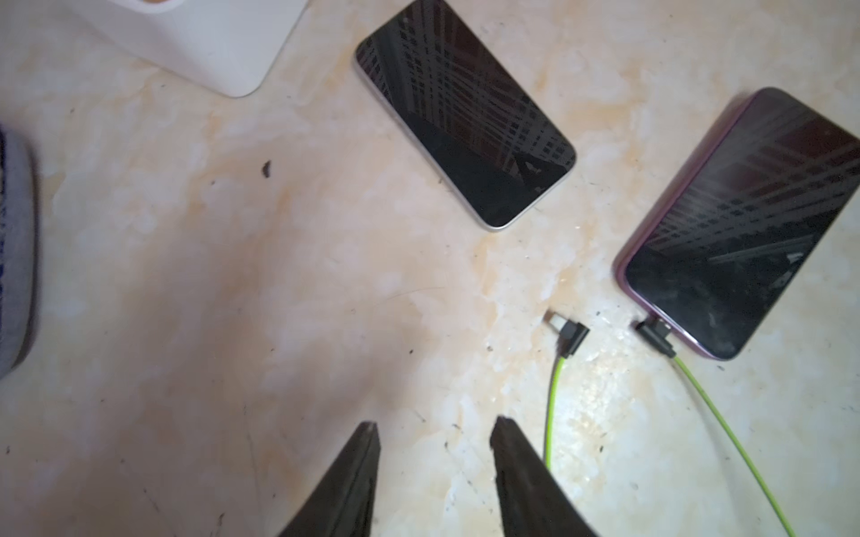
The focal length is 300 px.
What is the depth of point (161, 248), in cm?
19.1
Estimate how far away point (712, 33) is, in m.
0.196
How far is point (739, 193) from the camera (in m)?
0.172
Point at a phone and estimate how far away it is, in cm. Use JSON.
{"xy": [497, 148], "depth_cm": 18.3}
